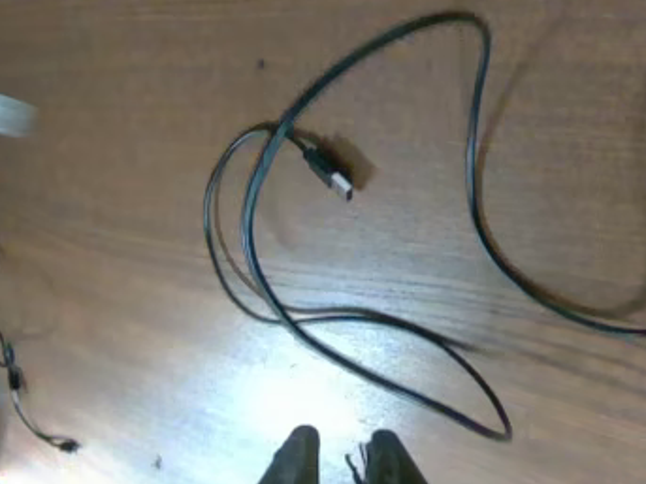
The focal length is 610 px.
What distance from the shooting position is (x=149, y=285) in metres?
0.460

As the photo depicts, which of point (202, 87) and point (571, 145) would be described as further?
point (202, 87)

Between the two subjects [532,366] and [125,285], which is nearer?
[532,366]

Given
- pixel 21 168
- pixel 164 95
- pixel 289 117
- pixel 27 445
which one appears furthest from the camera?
pixel 27 445

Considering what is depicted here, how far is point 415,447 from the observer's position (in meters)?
0.343

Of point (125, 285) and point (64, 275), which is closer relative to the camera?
point (125, 285)

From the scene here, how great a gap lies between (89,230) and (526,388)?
0.354m

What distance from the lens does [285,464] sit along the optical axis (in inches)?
3.12

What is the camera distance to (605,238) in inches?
9.63

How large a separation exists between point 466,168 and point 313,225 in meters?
0.100

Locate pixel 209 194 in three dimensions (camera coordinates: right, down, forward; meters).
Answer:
(-0.070, -0.030, 0.388)

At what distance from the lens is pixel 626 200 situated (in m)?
0.235

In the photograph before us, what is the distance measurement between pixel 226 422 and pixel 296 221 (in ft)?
0.604

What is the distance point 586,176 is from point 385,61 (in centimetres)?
10.5

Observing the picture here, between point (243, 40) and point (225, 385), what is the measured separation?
237 mm

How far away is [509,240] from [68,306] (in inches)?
16.48

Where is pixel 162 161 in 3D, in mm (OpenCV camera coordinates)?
(-105, -53, 406)

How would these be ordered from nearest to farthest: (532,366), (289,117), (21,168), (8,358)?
1. (532,366)
2. (289,117)
3. (21,168)
4. (8,358)

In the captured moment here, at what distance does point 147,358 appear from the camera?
491 millimetres

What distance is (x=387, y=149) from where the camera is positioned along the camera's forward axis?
29.7cm

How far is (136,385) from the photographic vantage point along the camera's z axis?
1.693 ft

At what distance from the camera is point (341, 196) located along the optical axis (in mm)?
324

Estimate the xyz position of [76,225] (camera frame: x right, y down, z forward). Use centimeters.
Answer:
(-19.8, -1.4, 49.9)
